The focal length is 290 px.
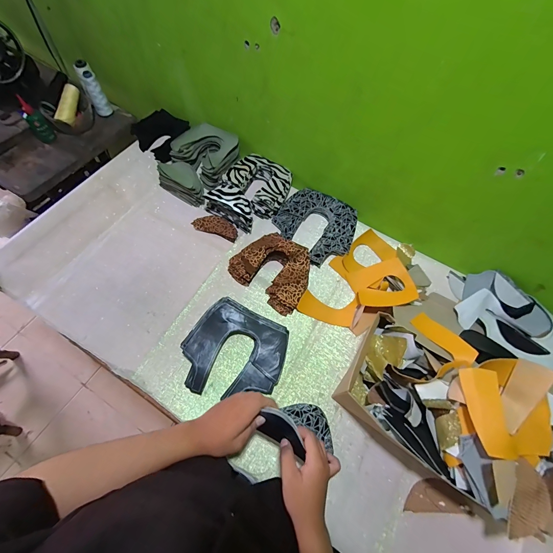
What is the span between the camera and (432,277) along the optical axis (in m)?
0.69

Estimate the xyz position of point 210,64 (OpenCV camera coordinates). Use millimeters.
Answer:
(-148, -474, 632)

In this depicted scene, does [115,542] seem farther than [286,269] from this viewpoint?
No

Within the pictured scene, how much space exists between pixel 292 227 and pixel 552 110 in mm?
477

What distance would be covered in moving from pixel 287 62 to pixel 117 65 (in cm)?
60.2

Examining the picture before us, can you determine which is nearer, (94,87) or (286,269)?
(286,269)

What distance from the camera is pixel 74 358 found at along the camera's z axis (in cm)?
123.2

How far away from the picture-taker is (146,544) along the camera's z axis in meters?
0.21

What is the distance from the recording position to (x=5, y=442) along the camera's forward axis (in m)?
1.14

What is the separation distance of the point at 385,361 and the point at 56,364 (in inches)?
53.03

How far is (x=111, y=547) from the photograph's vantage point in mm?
197

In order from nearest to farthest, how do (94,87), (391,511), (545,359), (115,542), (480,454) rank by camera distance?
1. (115,542)
2. (480,454)
3. (391,511)
4. (545,359)
5. (94,87)

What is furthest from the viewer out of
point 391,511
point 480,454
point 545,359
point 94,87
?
point 94,87

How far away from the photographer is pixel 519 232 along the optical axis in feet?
1.84

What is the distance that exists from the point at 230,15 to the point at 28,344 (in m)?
1.46

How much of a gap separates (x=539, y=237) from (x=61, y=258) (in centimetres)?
99.9

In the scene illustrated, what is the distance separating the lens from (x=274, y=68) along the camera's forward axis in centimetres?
56.8

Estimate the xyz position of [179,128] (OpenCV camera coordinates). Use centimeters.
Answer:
(-27.8, -42.2, 80.7)

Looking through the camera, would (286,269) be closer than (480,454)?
No

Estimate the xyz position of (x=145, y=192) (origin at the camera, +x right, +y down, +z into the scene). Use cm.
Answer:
(-34.3, -22.0, 74.3)

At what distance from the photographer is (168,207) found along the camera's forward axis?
0.72 m

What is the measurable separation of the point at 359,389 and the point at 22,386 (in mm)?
1411

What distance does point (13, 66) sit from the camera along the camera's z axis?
750 millimetres
